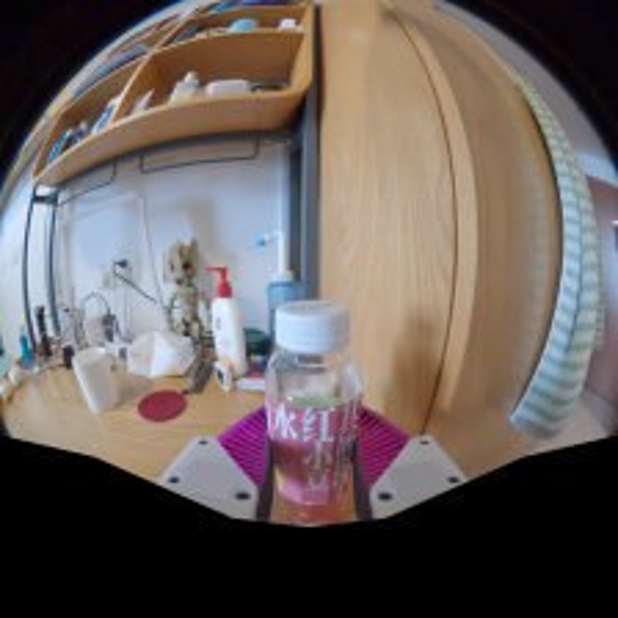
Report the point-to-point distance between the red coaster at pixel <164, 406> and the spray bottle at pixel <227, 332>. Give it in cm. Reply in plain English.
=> Around 16.6 cm, point to point.
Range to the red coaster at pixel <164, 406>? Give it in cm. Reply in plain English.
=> I'd say 30.0 cm.
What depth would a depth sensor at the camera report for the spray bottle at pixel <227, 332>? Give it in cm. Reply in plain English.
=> That's 38.3 cm.
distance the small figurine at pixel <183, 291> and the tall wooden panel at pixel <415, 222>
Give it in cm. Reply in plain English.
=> My estimate is 43.8 cm.
